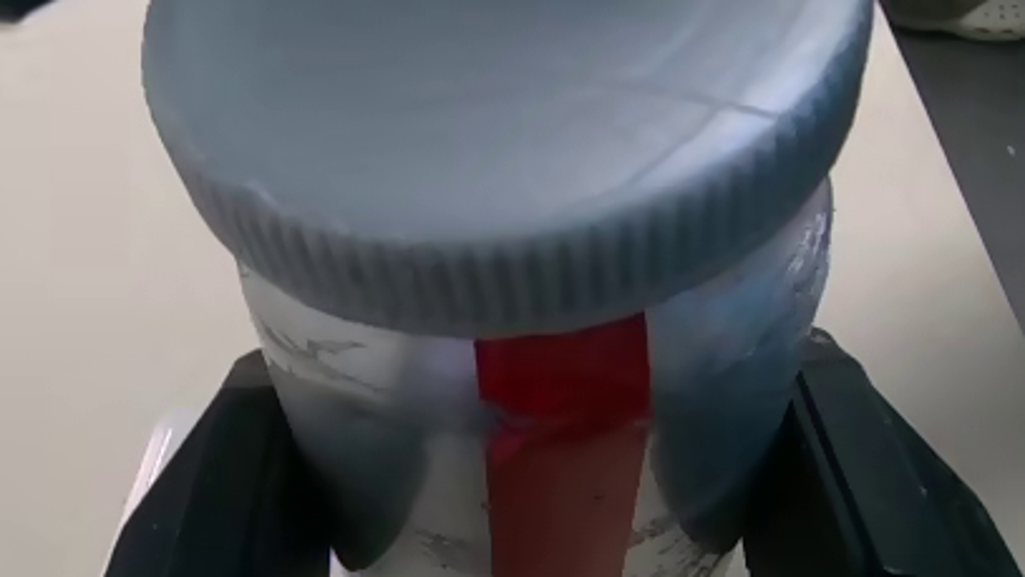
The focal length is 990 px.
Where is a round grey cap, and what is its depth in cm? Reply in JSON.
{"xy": [507, 56], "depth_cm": 7.3}
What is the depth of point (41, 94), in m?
0.463
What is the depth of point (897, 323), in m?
0.339
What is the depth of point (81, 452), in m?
0.320
